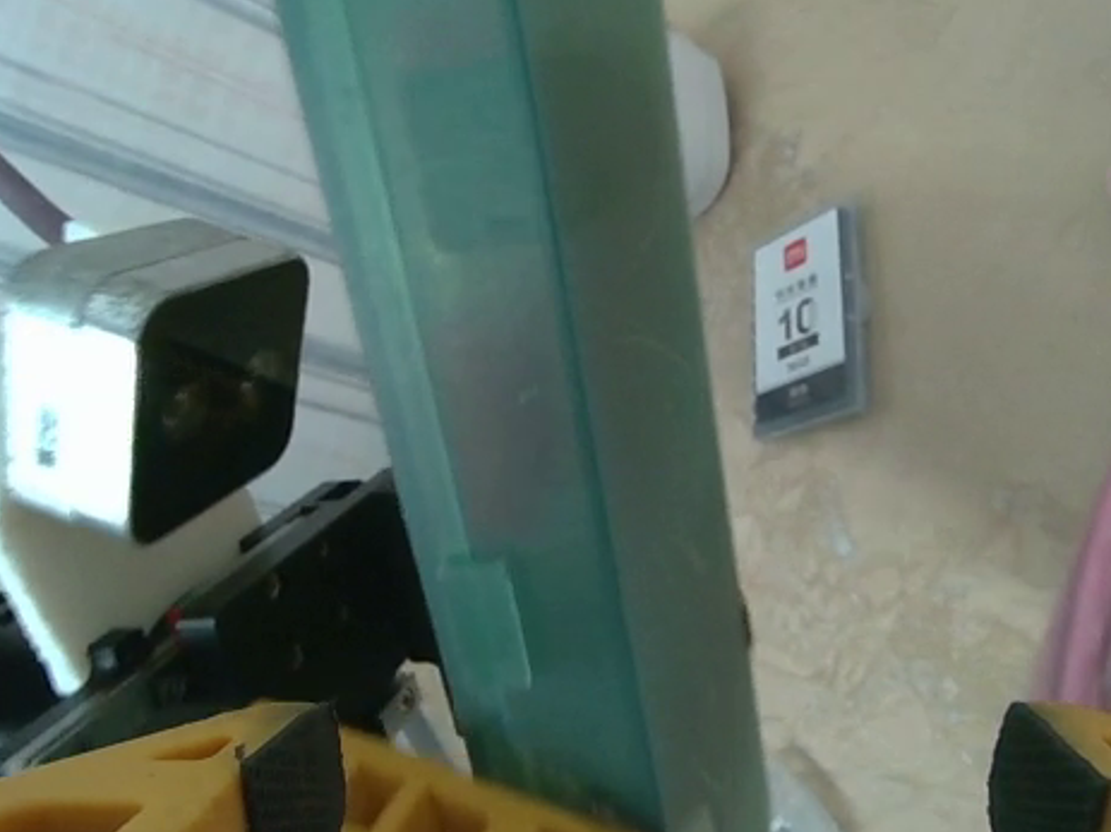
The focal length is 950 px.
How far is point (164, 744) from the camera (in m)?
0.080
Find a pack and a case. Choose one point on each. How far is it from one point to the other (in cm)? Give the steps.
Pack: pixel (809, 320), depth: about 36.3 cm
Case: pixel (521, 245), depth: about 10.7 cm
Gap in the image plane: about 7.5 cm
Depth gap = 36.3 - 10.7 = 25.6 cm
Total distance = sqrt(gap in the image plane^2 + depth gap^2) = sqrt(7.5^2 + 25.6^2) = 26.7 cm
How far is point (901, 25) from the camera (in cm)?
38.1
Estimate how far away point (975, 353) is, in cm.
31.5
